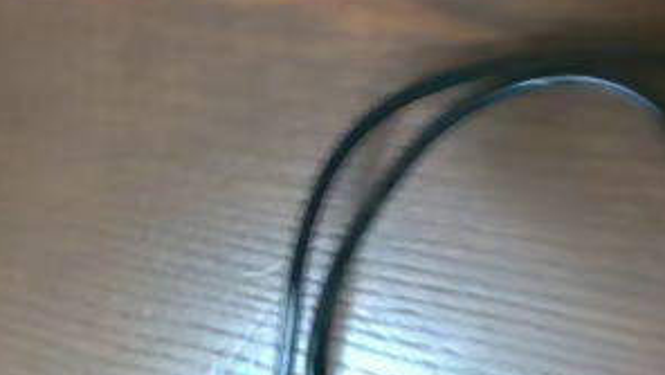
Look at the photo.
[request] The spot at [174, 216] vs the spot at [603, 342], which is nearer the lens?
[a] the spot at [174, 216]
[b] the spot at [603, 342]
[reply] [b] the spot at [603, 342]
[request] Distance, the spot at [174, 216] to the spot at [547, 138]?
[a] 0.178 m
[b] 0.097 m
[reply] [b] 0.097 m
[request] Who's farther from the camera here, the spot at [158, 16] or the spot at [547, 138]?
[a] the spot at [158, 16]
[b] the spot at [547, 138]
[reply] [a] the spot at [158, 16]
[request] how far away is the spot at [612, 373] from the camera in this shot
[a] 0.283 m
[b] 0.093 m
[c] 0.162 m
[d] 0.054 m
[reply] [c] 0.162 m
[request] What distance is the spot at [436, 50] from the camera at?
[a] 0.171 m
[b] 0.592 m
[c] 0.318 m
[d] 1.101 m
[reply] [a] 0.171 m
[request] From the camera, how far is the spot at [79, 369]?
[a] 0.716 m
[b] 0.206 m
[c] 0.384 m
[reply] [b] 0.206 m
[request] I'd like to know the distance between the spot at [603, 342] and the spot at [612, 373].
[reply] 0.008 m
